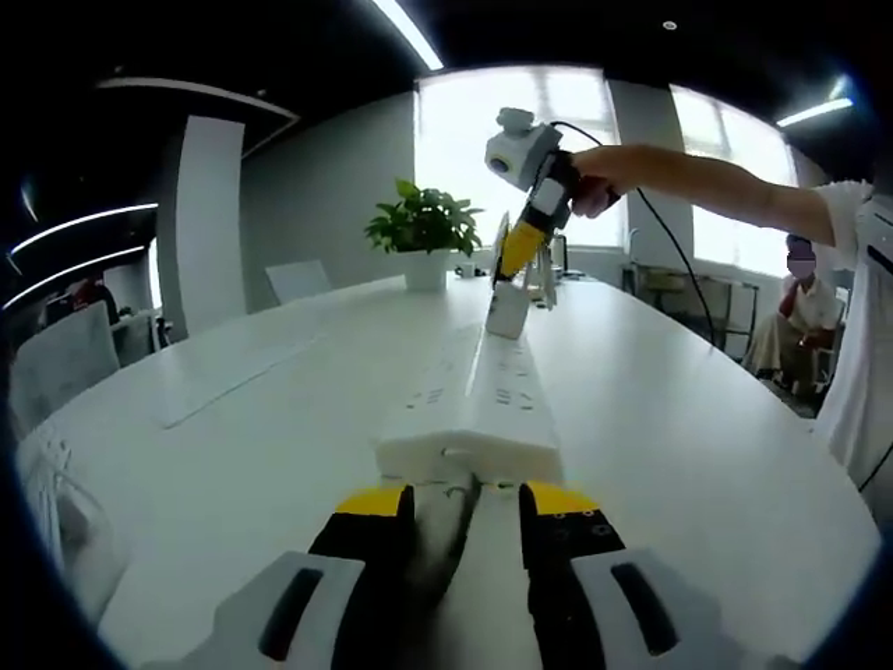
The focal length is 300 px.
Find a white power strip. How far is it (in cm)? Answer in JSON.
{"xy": [476, 415], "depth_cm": 13.6}
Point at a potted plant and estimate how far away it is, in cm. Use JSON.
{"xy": [429, 224], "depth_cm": 88.0}
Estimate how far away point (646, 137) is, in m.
1.702
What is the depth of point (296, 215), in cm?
253.2
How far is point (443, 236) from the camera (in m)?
0.891
